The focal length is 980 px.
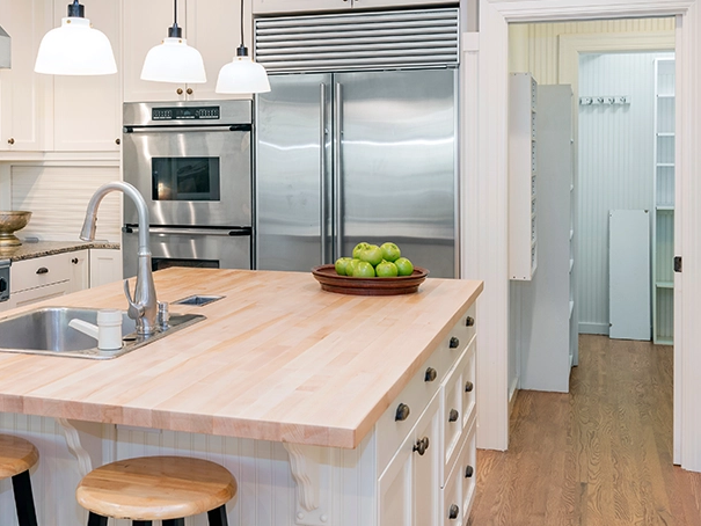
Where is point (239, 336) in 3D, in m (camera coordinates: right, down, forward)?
(-0.28, 0.19, 2.45)

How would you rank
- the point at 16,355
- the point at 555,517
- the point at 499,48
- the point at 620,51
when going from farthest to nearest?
the point at 620,51
the point at 499,48
the point at 555,517
the point at 16,355

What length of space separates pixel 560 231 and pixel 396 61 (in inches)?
68.3

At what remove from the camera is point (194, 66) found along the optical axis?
2.64m

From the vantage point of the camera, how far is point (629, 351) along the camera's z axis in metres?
7.17

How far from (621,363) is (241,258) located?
307cm

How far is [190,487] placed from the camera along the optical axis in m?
1.97

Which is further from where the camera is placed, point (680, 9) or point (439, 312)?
point (680, 9)

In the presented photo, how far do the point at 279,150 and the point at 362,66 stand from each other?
55 cm

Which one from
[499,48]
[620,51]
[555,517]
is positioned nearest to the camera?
[555,517]

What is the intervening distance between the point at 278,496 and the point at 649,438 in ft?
10.4

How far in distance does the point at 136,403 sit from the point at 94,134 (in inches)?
145

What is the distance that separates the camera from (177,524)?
6.51ft

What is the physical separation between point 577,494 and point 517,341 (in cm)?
184

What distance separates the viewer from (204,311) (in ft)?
9.35

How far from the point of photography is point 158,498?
1903mm

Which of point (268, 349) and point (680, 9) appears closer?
point (268, 349)

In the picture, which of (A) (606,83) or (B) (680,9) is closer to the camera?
(B) (680,9)

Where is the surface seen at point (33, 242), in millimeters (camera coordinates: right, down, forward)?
(-1786, -114, 5351)

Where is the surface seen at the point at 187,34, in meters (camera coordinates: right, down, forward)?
(-0.83, -1.16, 4.88)

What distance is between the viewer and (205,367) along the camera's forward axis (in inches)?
81.1

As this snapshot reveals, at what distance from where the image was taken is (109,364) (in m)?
2.07

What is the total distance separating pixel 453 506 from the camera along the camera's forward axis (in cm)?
312
